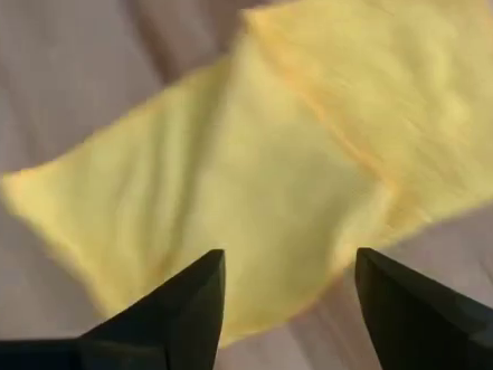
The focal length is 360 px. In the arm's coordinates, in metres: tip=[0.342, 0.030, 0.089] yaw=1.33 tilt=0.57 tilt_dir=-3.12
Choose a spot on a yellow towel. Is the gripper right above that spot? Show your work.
Yellow towel: pixel (367, 122)
Going straight down, the gripper lands at: (306, 267)
Error right in the image: about 0.036 m
Error up in the image: about 0.082 m
Image right, in the arm's axes = (cos(yaw), sin(yaw)) = (cos(1.33), sin(1.33)) = (0.238, 0.971)
Image up, in the arm's axes = (-sin(yaw), cos(yaw)) = (-0.971, 0.238)
Move = error right * image right + error up * image up = 0.036 * (0.238, 0.971) + 0.082 * (-0.971, 0.238) = (-0.071, 0.054) m
Goal = tip + move = (0.342, 0.030) + (-0.071, 0.054) = (0.271, 0.084) m
Length of the move = sqrt((-0.071)^2 + 0.054^2) = 0.089 m
Lined up (within 0.02 m)? 0.089 >= 0.02, so no
